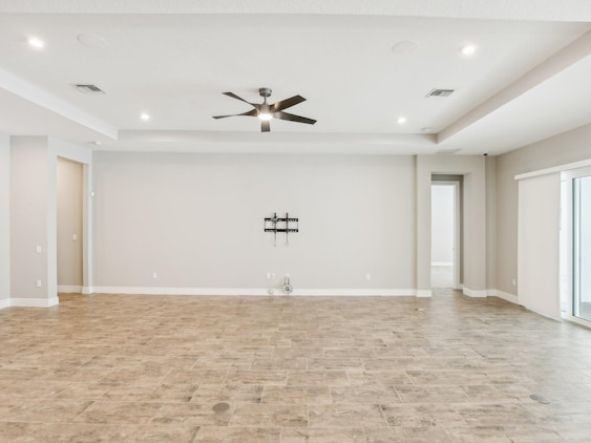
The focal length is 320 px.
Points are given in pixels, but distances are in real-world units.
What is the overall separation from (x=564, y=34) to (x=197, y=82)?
3.49m

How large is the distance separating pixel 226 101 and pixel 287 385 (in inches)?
135

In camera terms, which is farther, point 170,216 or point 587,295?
point 170,216

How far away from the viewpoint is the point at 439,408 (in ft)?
8.35

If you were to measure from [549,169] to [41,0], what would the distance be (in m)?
6.40

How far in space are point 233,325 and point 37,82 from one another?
3838 mm

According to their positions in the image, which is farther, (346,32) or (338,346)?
(338,346)

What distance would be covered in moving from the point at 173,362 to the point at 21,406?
3.97 feet

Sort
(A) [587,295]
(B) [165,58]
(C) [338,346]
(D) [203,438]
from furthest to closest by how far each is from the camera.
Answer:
1. (A) [587,295]
2. (C) [338,346]
3. (B) [165,58]
4. (D) [203,438]

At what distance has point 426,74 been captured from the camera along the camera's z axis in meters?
3.39

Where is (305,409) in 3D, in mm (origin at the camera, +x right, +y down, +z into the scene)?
(85, 1489, 2539)

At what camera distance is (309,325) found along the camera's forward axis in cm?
465

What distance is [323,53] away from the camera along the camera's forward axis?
9.88 feet

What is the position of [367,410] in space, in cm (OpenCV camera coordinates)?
(57, 149, 252)

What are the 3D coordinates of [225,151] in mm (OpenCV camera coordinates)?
(-1397, -1390, 6448)

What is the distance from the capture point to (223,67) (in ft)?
10.9

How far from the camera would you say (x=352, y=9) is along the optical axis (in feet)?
6.91

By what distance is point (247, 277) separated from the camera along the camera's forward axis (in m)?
6.62

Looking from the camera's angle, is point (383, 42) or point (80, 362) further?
point (80, 362)

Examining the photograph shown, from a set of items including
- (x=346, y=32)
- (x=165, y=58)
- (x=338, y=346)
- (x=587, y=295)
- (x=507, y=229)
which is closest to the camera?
(x=346, y=32)

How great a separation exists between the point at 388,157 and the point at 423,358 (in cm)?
423

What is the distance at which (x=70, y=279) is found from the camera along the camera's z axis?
682 centimetres

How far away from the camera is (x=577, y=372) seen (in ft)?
10.3
